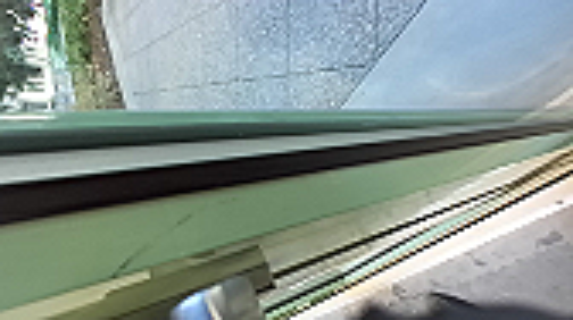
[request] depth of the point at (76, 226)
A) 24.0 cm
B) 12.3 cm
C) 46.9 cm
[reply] B
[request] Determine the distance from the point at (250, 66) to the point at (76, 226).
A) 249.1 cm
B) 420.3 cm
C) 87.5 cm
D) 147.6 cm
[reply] D
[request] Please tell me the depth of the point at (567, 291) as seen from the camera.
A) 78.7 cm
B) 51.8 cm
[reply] A
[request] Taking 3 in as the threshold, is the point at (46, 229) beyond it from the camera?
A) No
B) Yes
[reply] B
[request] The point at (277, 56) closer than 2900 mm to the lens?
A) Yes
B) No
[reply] A
